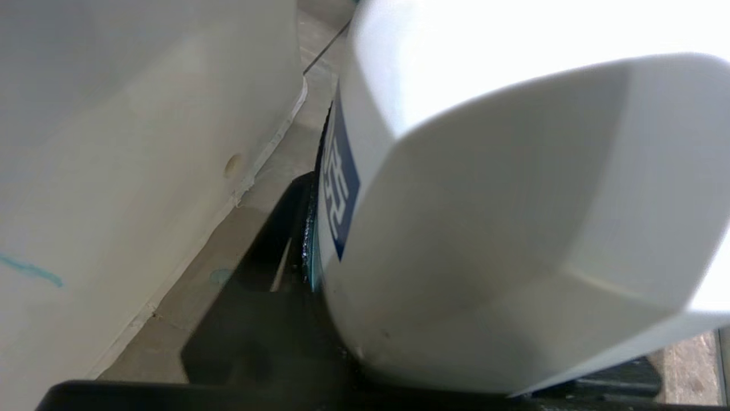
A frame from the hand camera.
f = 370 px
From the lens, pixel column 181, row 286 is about 206 mm away.
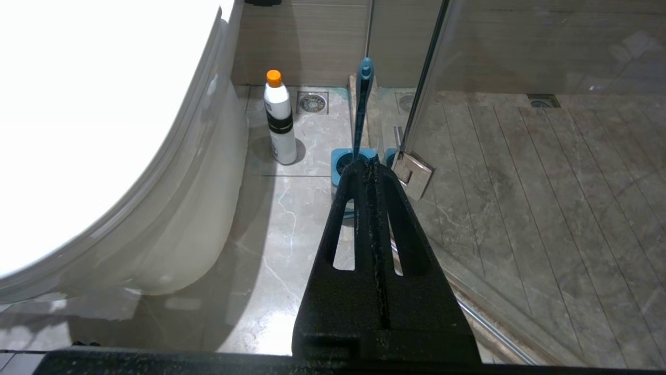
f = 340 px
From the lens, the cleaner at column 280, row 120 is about 799 mm away.
